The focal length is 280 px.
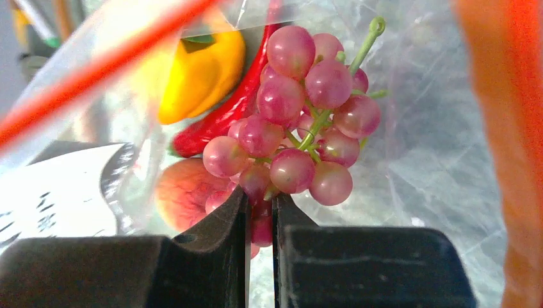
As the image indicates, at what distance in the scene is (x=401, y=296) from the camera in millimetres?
29

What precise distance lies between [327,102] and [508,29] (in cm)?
7.9

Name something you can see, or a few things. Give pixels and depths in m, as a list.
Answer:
- peach (186, 193): 0.227 m
- purple grapes (301, 128): 0.131 m
- orange-yellow bell pepper (198, 77): 0.182 m
- red chilli (230, 109): 0.203 m

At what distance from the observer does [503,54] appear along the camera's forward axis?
0.116 m

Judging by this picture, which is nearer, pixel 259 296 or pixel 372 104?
pixel 372 104

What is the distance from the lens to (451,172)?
0.143 metres

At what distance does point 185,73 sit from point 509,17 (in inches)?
6.53

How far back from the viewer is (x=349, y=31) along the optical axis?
151 millimetres

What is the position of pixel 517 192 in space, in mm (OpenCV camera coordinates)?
(113, 18, 128)

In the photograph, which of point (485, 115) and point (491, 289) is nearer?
point (485, 115)

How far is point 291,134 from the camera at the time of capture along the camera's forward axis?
12.9 centimetres

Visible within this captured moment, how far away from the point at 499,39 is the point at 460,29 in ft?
0.050

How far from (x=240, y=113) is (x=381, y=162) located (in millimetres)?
101

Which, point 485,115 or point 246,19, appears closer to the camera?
point 485,115

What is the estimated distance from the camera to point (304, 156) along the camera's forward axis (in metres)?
0.121

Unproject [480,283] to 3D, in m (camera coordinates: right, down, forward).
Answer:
(0.112, 0.072, 0.151)

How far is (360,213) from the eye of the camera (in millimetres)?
184

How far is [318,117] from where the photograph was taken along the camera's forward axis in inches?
5.01
